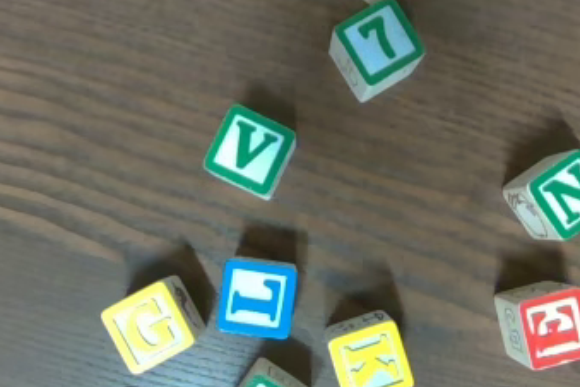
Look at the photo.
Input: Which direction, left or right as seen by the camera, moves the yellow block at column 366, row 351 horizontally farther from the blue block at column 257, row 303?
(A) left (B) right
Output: B
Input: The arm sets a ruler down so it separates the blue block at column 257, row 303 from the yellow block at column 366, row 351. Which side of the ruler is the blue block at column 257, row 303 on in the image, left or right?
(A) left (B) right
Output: A
